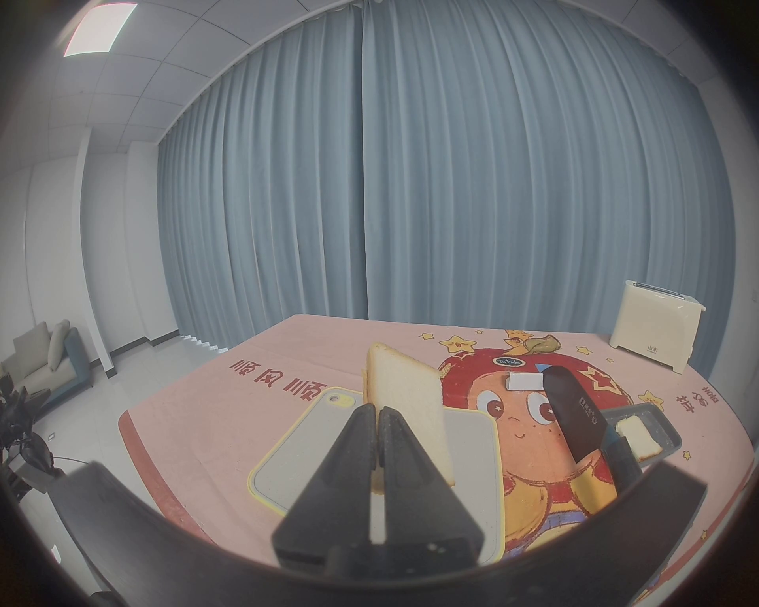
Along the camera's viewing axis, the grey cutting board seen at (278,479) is 16 cm out.
